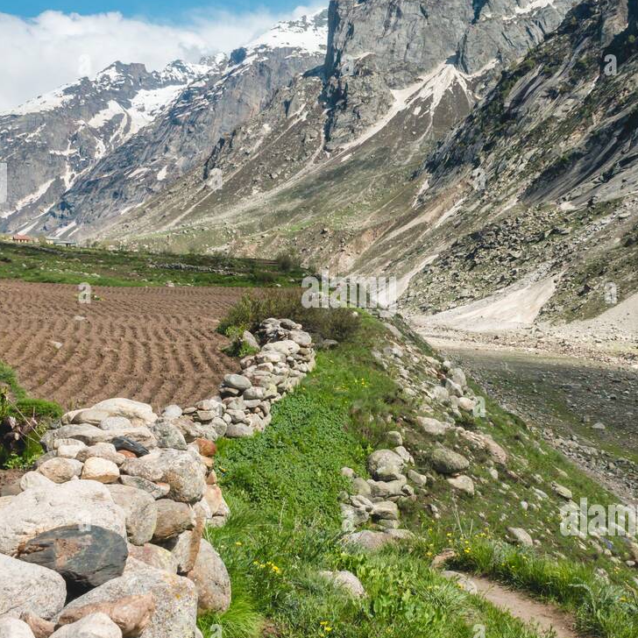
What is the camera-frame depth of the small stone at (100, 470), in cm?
555.5
